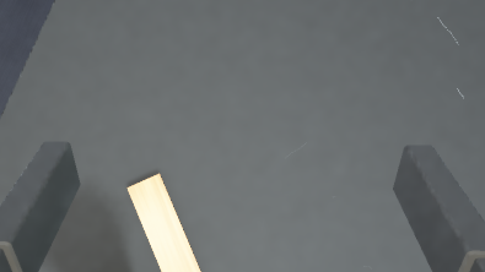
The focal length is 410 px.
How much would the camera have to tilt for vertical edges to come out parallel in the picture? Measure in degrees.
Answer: 82
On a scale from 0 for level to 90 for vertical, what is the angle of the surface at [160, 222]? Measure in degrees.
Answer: 0
